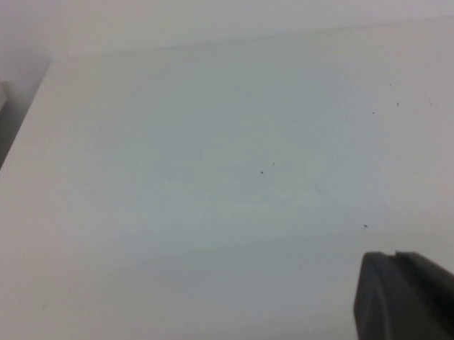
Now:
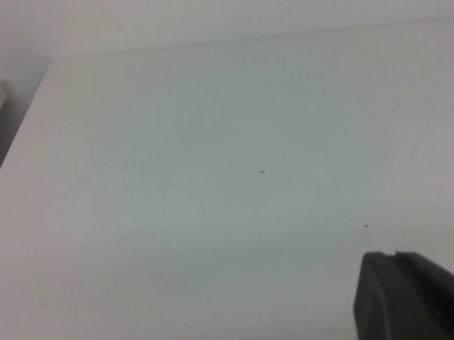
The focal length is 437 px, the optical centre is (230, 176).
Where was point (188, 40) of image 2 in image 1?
[188, 41]
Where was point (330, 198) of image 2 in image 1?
[329, 199]
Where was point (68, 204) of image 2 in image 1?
[68, 205]
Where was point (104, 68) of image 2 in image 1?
[104, 69]
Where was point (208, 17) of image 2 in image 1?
[208, 18]
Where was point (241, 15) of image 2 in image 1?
[240, 16]
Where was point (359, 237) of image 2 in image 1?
[359, 237]
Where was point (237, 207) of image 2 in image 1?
[236, 207]
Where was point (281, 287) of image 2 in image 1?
[280, 287]
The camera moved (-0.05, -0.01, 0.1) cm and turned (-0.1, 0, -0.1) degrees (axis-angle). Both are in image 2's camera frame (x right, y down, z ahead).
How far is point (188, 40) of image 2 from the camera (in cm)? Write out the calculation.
Same point in image 1: (188, 41)
Lens distortion: small
With the camera's turn undone = (188, 41) rotated by (0.1, 0, 0.1) degrees = (188, 40)
Shift in x = 188 - 188 = 0 px, too small to triangulate
Depth by eye ≈ 55.9 cm
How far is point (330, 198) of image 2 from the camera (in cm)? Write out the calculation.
Same point in image 1: (329, 199)
Lens distortion: small
With the camera's turn undone = (329, 199) rotated by (0.1, 0, 0.1) degrees = (329, 198)
Shift in x = 329 - 330 = -1 px, too small to triangulate
Depth by eye ≈ 33.2 cm
